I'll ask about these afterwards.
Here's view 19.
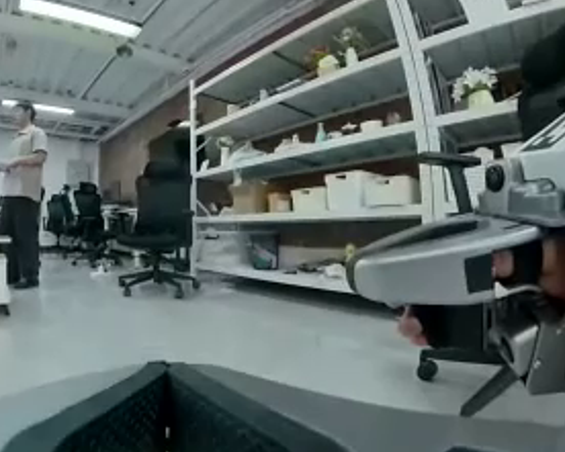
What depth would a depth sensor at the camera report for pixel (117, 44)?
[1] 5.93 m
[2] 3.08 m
[2]
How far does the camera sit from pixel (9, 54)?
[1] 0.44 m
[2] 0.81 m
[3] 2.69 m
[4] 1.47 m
[3]
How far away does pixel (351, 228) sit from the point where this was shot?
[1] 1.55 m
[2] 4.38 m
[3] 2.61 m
[3]
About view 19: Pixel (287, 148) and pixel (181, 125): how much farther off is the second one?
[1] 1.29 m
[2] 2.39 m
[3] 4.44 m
[1]
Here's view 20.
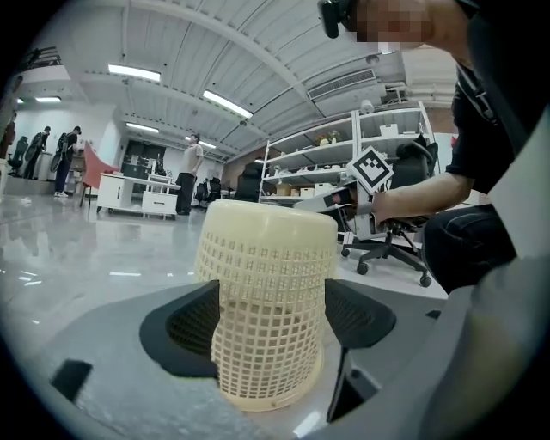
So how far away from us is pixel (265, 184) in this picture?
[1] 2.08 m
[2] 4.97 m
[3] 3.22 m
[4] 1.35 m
[3]
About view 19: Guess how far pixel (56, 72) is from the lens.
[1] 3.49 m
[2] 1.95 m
[1]
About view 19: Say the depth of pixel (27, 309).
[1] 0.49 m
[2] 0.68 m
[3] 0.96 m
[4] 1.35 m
[4]
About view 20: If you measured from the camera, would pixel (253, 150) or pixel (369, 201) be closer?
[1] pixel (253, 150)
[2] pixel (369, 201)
[2]
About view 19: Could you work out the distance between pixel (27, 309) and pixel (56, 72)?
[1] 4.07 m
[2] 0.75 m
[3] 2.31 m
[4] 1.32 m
[1]
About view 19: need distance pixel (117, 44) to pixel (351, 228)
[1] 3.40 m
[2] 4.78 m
[1]
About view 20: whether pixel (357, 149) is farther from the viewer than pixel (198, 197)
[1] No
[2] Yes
[1]
